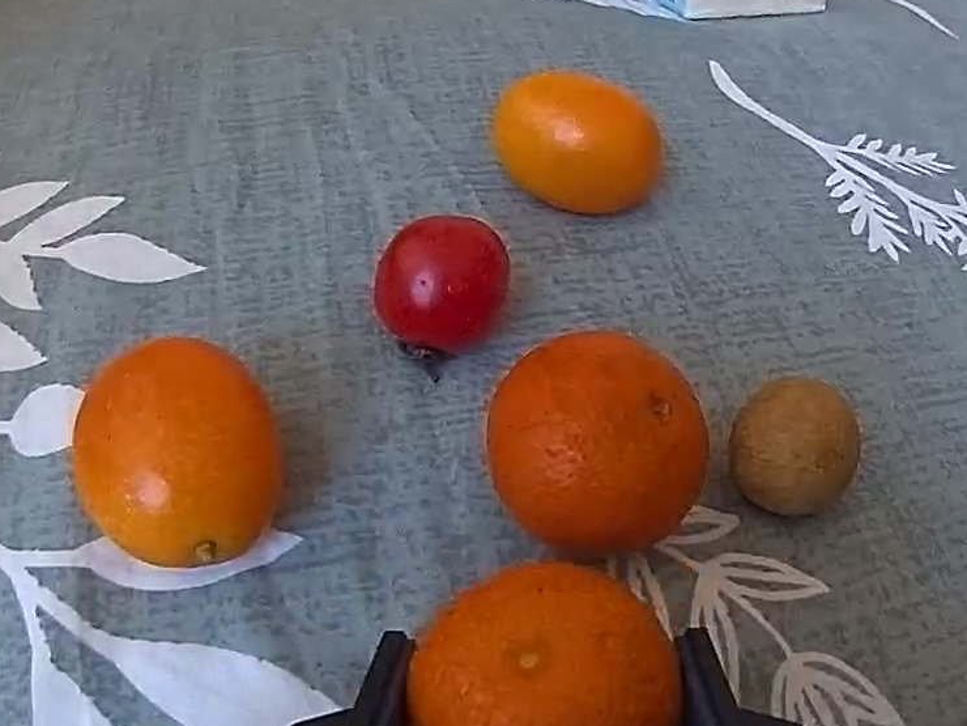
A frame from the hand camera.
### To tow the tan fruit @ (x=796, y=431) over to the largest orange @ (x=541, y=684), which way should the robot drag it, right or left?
left

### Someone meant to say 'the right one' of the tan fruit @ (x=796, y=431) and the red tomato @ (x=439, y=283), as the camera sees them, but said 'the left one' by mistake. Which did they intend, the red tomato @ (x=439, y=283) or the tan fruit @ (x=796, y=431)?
the tan fruit

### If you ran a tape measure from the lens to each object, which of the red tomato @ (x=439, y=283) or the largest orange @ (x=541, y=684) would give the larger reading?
the red tomato

